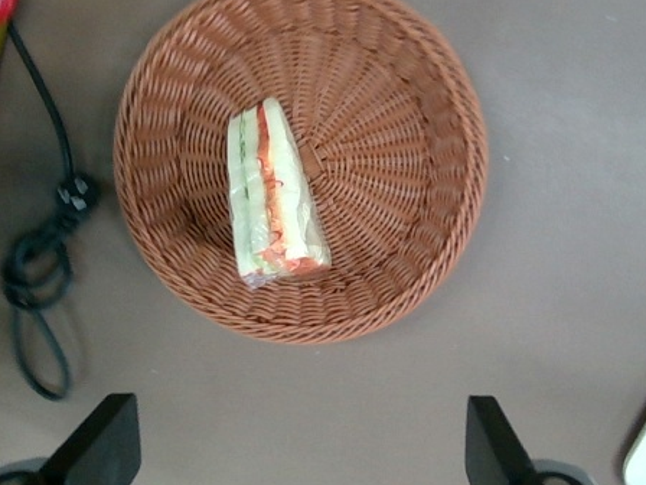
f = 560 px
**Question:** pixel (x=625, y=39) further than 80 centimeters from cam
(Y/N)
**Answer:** N

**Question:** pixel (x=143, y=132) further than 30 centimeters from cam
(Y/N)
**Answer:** Y

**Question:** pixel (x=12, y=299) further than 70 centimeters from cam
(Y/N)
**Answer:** N

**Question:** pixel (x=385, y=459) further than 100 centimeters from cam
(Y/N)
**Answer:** N

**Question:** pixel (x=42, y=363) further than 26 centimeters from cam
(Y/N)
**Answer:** Y

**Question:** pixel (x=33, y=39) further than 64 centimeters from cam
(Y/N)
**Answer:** N

